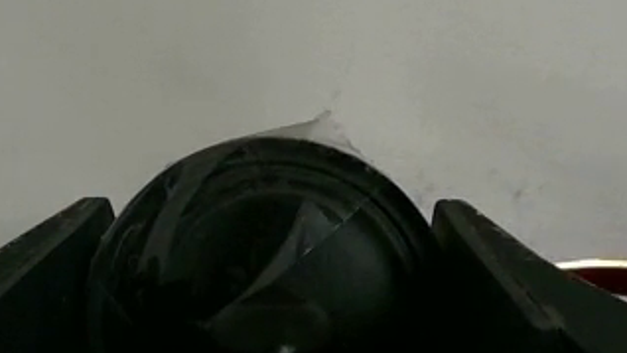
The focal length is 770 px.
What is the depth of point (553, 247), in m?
0.33
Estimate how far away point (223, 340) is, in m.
0.12
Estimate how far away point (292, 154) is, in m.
0.13
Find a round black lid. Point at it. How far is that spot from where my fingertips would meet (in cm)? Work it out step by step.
Where the fingertips would meet: at (272, 219), depth ≈ 14.9 cm
Round black lid: at (269, 320), depth ≈ 12.1 cm
Ahead = object depth - fingertip depth = 12.1 - 14.9 = -2.8 cm
Right of the fingertips ≈ 0.0 cm
Down from the fingertips ≈ 1.3 cm
Straight-line distance = √(ahead² + right² + down²) = √((-2.8)² + 0.0² + 1.3²) = 3.1 cm
